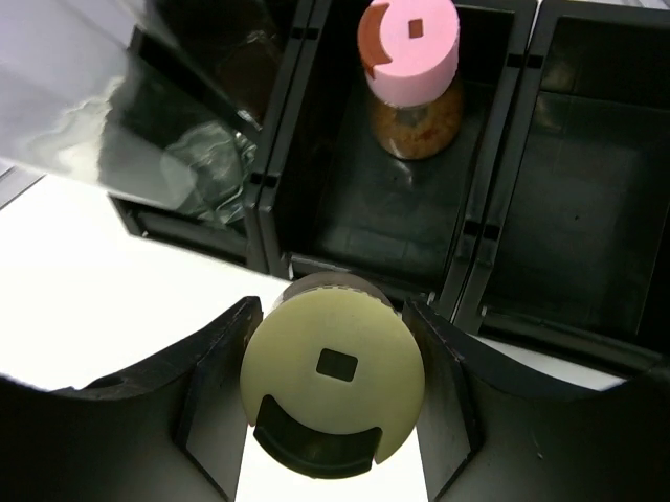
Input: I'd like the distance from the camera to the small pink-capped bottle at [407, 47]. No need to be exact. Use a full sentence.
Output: In camera coordinates, the small pink-capped bottle at [407, 47] has a depth of 0.19 m.
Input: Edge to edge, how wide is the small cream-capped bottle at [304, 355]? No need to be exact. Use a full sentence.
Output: A gripper closing on the small cream-capped bottle at [304, 355] needs an opening of about 0.05 m.
